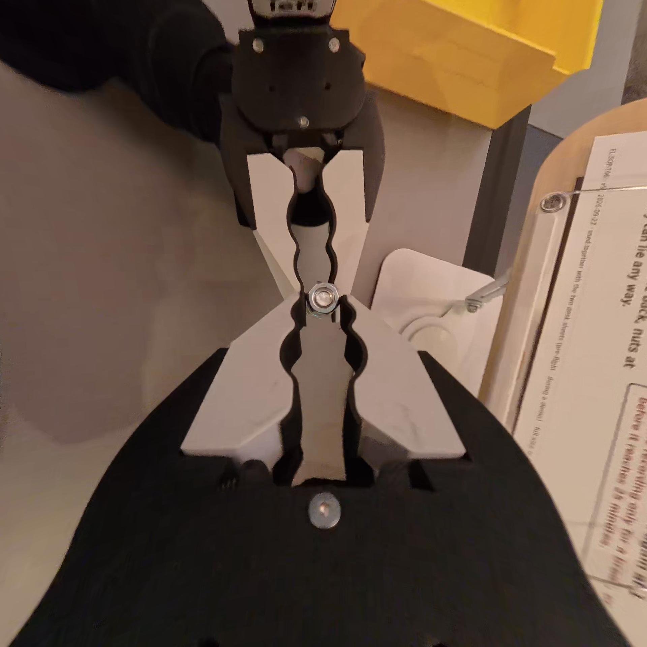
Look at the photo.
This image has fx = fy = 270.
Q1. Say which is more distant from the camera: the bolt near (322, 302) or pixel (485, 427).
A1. The bolt near (322, 302)

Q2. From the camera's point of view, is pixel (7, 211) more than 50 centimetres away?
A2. No

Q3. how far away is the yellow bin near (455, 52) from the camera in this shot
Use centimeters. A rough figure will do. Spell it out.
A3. Twenty-six centimetres

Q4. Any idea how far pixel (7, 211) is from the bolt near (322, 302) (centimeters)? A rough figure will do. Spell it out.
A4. Thirty-five centimetres

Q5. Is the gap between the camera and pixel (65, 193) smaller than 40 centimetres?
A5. Yes

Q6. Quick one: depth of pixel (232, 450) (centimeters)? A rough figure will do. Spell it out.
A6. Six centimetres

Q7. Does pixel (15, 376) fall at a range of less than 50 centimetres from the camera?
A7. Yes

